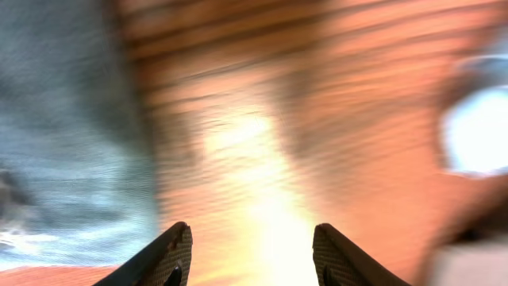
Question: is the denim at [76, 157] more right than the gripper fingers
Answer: no

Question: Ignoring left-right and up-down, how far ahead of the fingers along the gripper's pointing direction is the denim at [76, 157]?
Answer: 0.7 in

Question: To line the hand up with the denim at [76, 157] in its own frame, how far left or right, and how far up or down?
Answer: left: 2.8 in / up: 0.9 in

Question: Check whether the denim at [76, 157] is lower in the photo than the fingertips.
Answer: no

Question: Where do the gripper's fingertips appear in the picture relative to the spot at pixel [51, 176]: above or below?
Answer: below

